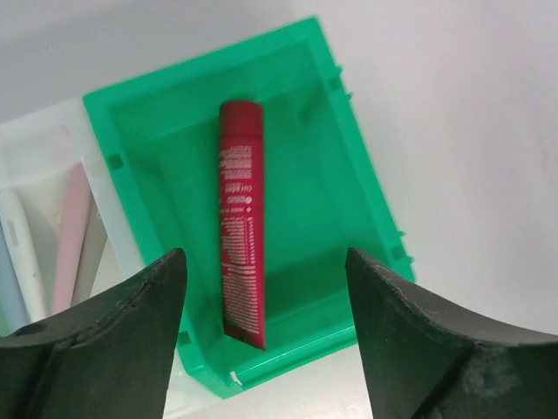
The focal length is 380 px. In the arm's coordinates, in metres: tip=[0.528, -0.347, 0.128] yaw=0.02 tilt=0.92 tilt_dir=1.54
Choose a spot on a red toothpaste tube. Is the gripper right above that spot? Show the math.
Red toothpaste tube: at (241, 219)
Spot straight below the gripper: (258, 246)
Gap right in the picture ≈ -0.010 m
Gap up in the picture ≈ 0.015 m
Picture right, in the arm's axes = (cos(yaw), sin(yaw)) = (cos(0.02), sin(0.02)) = (1.000, 0.020)
Picture up, in the arm's axes = (-sin(yaw), cos(yaw)) = (-0.020, 1.000)
Move = gap right × picture right + gap up × picture up = -0.010 × (1.000, 0.020) + 0.015 × (-0.020, 1.000) = (-0.010, 0.015) m
Goal = tip + move = (0.528, -0.347) + (-0.010, 0.015) = (0.518, -0.332) m
Length of the move = √((-0.010)² + 0.015²) = 0.018 m
Lined up (within 0.02 m)? 0.018 < 0.02, so yes
